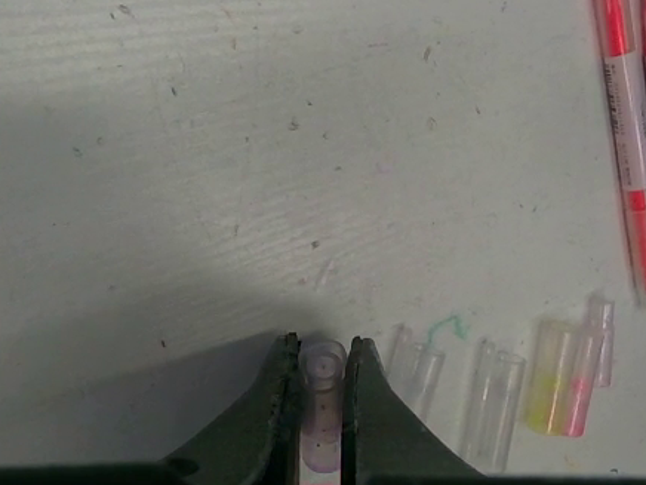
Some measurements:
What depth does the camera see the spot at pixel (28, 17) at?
Approximately 0.115 meters.
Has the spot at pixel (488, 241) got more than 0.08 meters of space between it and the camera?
Yes.
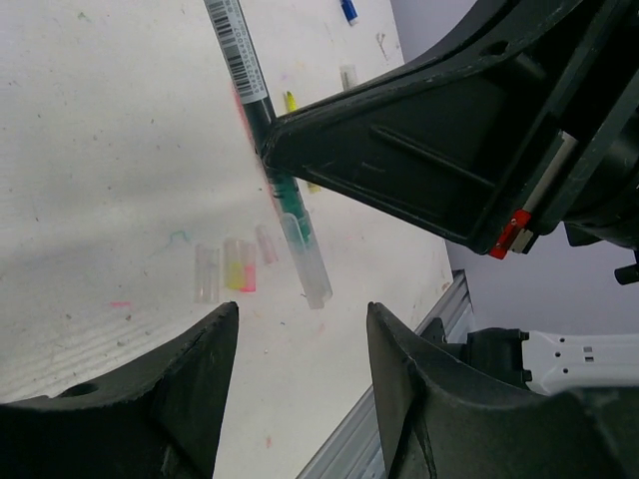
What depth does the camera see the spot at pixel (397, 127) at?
Approximately 0.130 meters.
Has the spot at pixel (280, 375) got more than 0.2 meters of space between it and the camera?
Yes.
